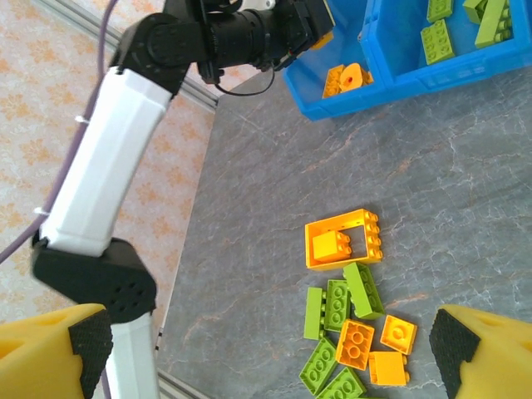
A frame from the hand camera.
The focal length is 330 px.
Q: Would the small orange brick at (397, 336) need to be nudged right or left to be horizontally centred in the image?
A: left
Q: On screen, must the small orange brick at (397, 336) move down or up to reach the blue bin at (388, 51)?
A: up
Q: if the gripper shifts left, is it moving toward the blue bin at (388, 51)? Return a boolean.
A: false
